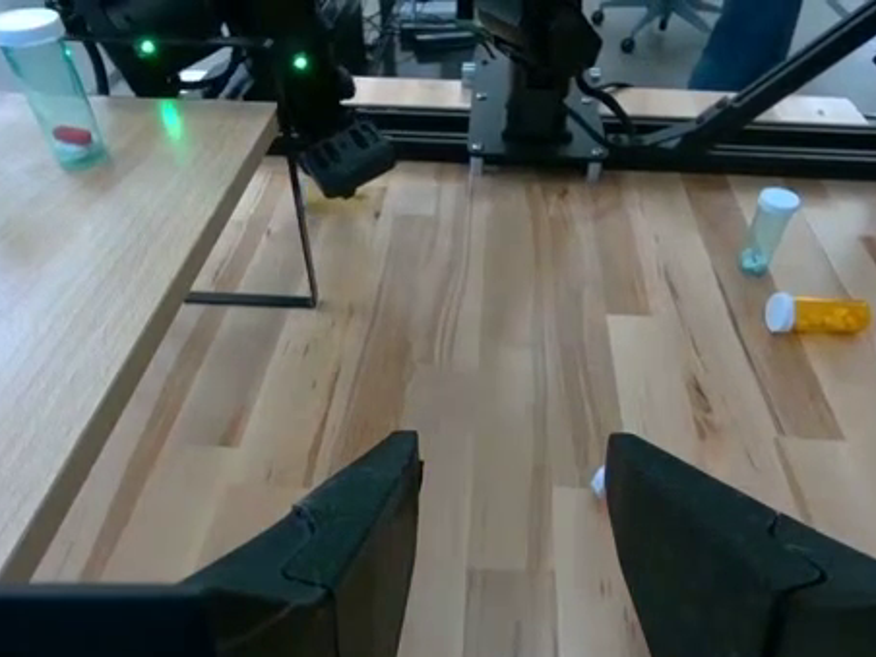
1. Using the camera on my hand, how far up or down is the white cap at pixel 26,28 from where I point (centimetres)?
9.3 cm up
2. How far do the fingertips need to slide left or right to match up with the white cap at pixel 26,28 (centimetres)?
18.7 cm left
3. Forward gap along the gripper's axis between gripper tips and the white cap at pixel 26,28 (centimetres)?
18.1 cm
